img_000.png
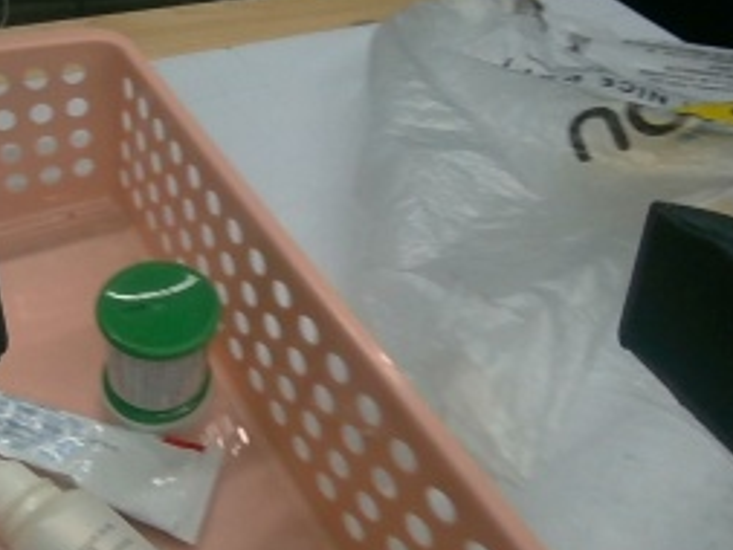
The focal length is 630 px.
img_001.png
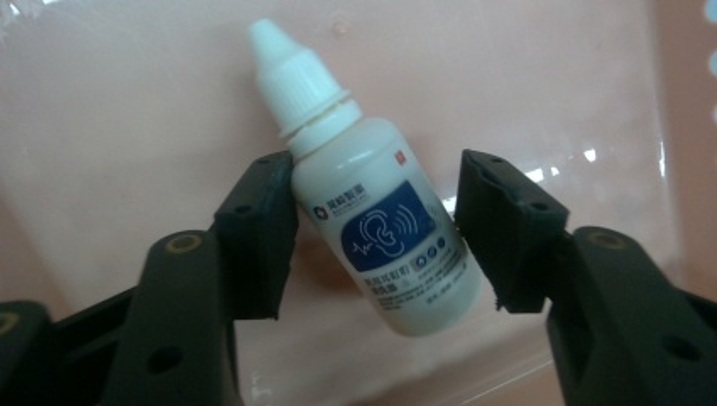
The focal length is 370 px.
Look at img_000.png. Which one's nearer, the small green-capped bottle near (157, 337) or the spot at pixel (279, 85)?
The small green-capped bottle near (157, 337).

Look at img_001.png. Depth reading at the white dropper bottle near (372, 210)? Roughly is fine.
82 millimetres.

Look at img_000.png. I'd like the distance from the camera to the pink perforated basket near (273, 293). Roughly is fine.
195 millimetres.

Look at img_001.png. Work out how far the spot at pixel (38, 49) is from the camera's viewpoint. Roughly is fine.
90 millimetres.

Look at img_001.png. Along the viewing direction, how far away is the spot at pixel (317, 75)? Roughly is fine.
81 millimetres.

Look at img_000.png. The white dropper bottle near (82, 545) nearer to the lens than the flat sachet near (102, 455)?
Yes.

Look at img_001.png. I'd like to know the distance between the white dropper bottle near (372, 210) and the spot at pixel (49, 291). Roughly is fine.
93 millimetres.

